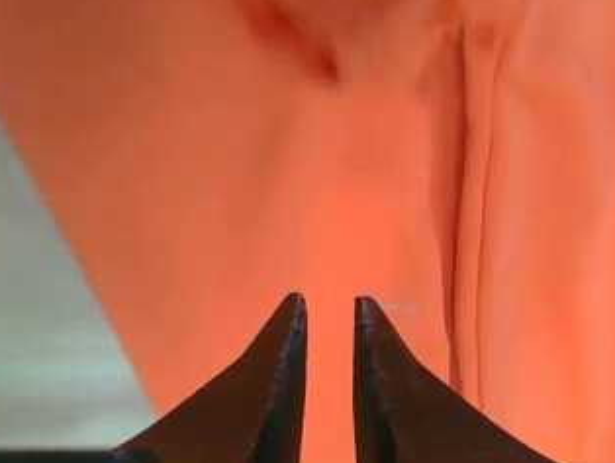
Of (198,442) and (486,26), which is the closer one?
(198,442)

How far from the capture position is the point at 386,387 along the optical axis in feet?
0.328

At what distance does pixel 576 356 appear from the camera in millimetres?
333

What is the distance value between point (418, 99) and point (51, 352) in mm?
135

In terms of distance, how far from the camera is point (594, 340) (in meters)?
0.333

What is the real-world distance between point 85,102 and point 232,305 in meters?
0.081

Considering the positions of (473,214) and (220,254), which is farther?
(473,214)

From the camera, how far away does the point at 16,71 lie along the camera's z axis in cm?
18.4

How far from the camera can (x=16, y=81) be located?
185 millimetres

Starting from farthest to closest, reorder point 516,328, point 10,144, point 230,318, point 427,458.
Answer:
point 516,328 → point 230,318 → point 10,144 → point 427,458

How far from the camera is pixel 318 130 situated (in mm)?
222

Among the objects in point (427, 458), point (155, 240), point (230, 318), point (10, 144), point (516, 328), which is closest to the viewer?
point (427, 458)

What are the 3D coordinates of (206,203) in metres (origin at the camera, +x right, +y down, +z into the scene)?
(-0.028, -0.008, 0.217)

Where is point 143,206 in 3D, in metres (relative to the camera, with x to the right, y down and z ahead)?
(-0.045, -0.007, 0.212)

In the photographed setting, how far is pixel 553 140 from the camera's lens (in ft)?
0.851

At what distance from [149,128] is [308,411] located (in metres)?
0.132

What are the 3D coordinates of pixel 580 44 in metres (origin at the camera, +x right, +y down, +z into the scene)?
(0.088, -0.060, 0.241)

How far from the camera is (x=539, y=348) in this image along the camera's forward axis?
316 millimetres

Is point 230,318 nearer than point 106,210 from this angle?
No

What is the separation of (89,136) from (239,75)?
0.042 m

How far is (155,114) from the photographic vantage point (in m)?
0.201

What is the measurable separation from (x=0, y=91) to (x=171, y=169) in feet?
0.154

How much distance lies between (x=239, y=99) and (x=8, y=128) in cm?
5.9
